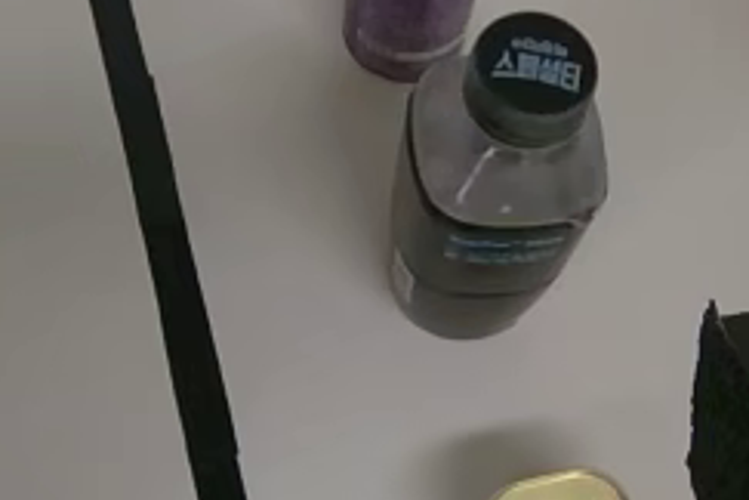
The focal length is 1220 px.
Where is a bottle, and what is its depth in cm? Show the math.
Pixel: (503, 180)
Endpoints: (399, 175), (605, 175)
Apparent span = 605 − 399 = 206 px
Real span ≈ 6.8 cm
Distance from the camera = focal length × real span / apparent span = 1220 × 6.8 / 206 = 40.3 cm
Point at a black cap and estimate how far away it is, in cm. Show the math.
Pixel: (531, 66)
Endpoints: (508, 143), (550, 17)
Apparent span = √((550 − 508)² + (143 − 17)²) = 133 px
Real span ≈ 4.1 cm
Distance from the camera = focal length × real span / apparent span = 1220 × 4.1 / 133 = 37.6 cm
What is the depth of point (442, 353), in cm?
50.3
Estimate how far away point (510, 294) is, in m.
0.452
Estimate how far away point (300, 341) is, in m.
0.501
